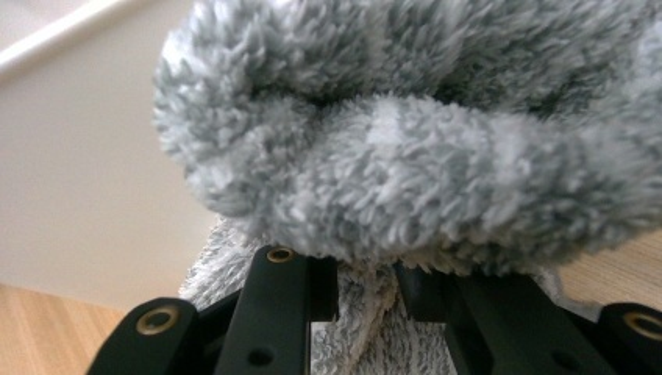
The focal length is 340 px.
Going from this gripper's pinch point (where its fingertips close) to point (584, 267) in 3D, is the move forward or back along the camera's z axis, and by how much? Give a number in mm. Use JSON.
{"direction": "forward", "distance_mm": 28}

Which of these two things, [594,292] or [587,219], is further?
[594,292]

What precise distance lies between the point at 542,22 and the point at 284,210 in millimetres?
57

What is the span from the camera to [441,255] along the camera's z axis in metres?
0.063

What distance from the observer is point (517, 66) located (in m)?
0.066

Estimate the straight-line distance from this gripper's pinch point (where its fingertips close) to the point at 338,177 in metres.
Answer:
0.056

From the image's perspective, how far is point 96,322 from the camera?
0.696 feet

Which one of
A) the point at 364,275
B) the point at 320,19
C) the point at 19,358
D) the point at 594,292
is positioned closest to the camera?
the point at 320,19

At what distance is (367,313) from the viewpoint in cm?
8.6

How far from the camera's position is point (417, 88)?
0.213ft

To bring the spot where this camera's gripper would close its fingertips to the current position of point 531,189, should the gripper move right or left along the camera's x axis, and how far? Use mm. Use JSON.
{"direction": "right", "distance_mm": 22}

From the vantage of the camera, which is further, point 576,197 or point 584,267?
point 584,267

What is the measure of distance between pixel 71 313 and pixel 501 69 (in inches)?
10.85

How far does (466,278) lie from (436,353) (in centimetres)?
4.1

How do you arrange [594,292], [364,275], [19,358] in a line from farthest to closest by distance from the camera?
[19,358] → [594,292] → [364,275]

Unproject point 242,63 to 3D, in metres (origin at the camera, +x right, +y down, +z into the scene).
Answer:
(-0.014, -0.020, 0.054)

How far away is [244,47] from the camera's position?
2.05 inches

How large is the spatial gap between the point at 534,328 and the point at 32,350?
0.915 feet

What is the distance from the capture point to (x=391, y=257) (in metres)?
0.062

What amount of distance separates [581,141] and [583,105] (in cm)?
1.8

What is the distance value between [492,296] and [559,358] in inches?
0.52

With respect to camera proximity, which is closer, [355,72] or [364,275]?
[355,72]

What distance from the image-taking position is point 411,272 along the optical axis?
0.074 m

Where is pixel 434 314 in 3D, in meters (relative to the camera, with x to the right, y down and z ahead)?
(0.022, 0.027, 0.072)

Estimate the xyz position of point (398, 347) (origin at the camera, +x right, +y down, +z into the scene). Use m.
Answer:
(0.019, 0.044, 0.094)

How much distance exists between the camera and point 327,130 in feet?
0.202

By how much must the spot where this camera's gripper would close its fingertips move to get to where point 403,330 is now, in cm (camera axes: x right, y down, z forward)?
(1.1, 3.3, -1.9)
